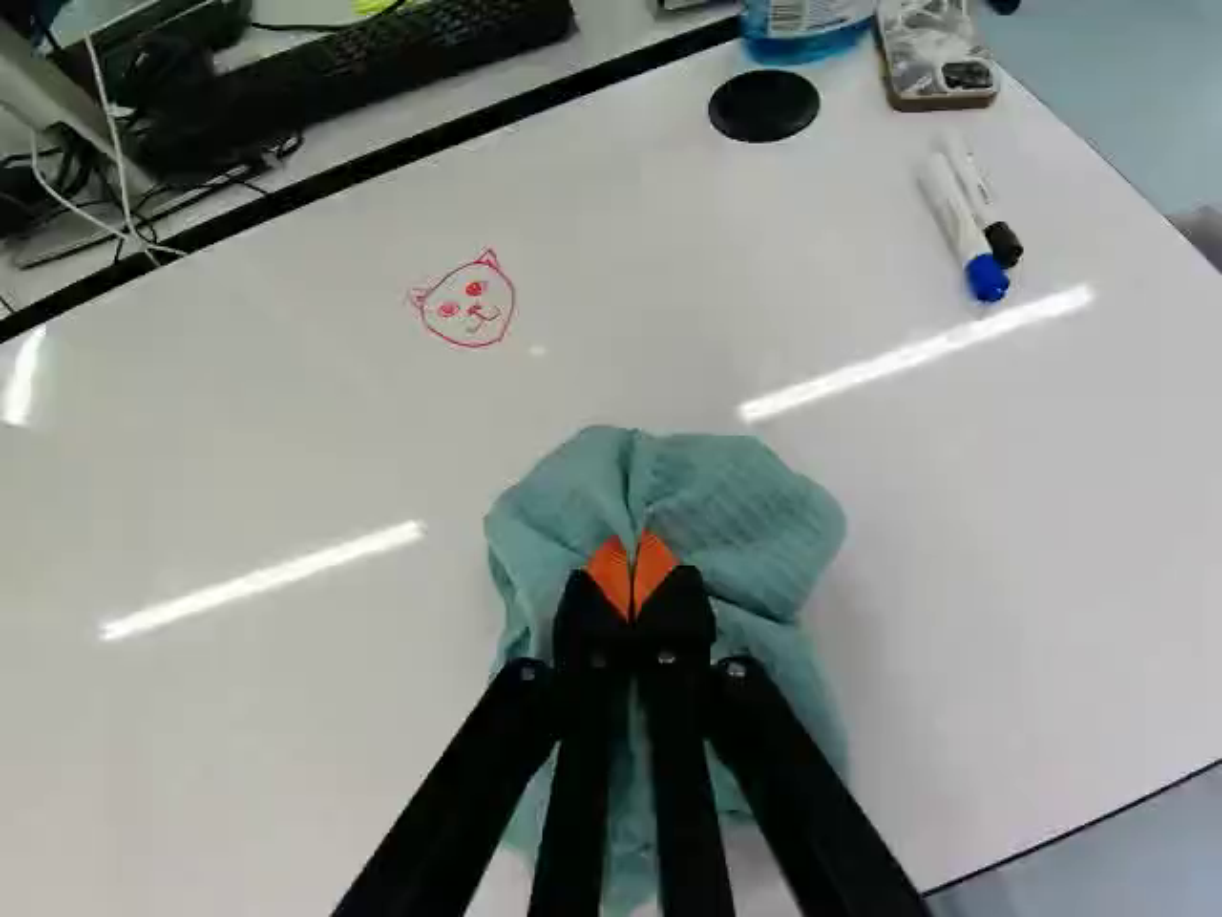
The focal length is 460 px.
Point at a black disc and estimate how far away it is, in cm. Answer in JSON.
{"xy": [764, 107], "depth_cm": 37.4}
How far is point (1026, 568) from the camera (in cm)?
23.7
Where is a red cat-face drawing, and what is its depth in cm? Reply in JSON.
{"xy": [464, 302], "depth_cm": 35.0}
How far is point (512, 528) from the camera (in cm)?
18.8
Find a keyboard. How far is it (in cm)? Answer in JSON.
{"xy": [356, 79], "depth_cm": 42.2}
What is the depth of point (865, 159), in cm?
34.4
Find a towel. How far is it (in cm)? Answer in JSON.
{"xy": [736, 512], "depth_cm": 19.0}
